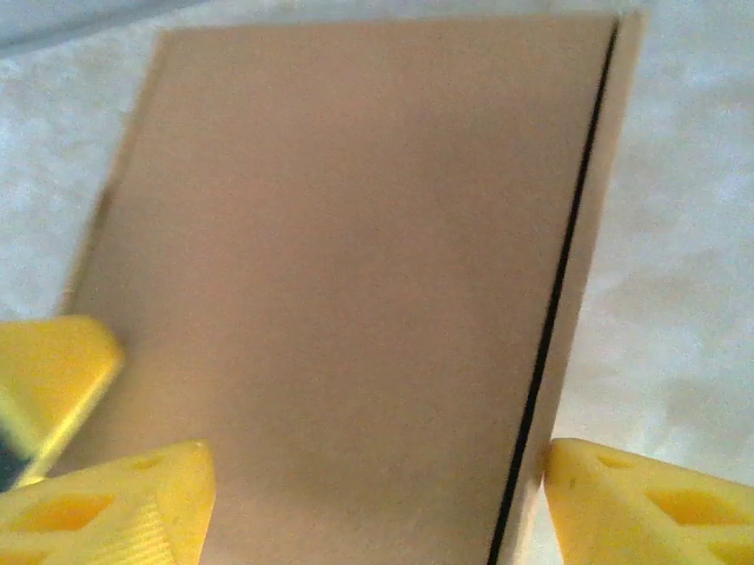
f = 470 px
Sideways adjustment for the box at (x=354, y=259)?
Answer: left: 0.6 cm
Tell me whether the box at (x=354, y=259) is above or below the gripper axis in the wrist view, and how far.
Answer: up: 2.8 cm
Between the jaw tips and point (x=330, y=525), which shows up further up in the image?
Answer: the jaw tips
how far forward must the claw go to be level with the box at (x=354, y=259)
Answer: 3.9 cm
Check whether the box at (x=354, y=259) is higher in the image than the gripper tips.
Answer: yes
